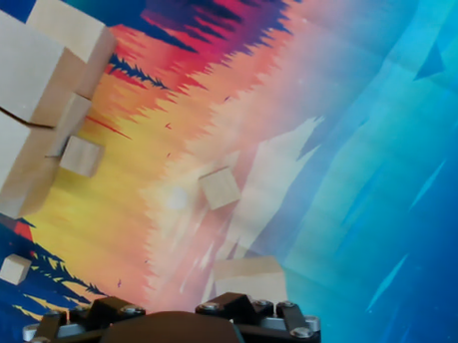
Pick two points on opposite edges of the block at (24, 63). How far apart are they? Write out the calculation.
Real size ≈ 5.9 cm
Opposite edges: (1, 107), (41, 33)
Size in the image = sqrt((41 - 1)^2 + (107 - 33)^2) = 84 px
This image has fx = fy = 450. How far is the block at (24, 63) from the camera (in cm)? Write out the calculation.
Distance = focal length * real size / size in the image = 450 * 5.9 / 84 = 31.6 cm
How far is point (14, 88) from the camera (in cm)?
31.7
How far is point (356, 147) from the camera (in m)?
0.424
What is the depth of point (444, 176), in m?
0.423
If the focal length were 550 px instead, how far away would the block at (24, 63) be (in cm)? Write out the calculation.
Distance = focal length * real size / size in the image = 550 * 5.9 / 84 = 38.6 cm
